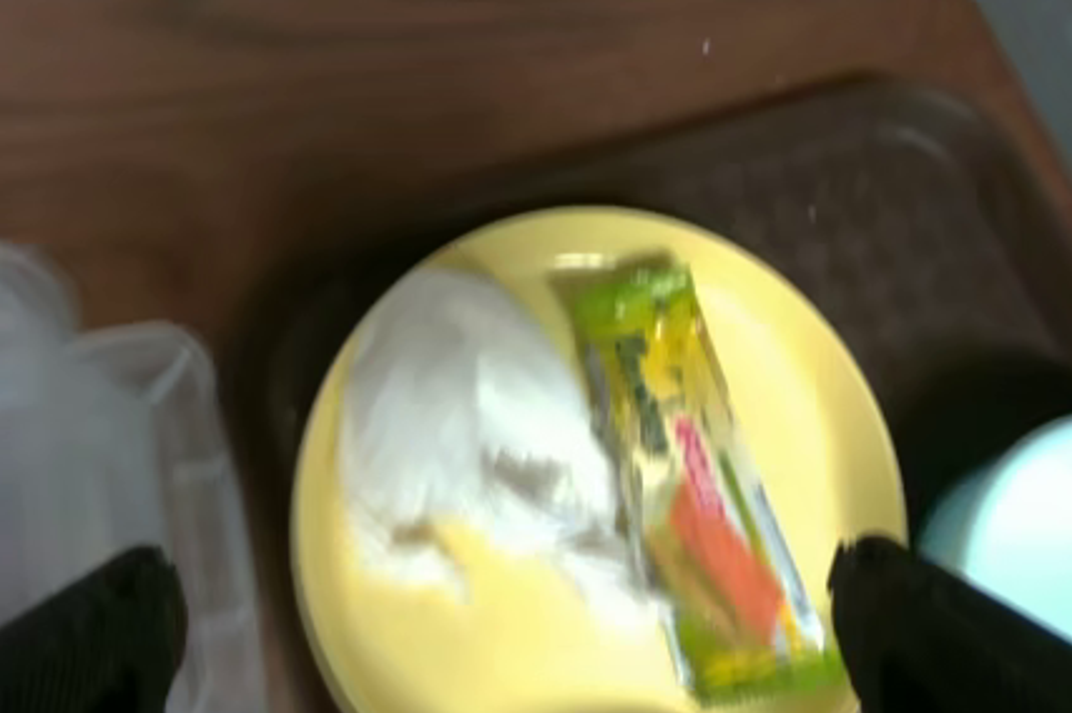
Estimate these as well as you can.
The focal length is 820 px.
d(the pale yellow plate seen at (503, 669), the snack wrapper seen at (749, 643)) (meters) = 0.07
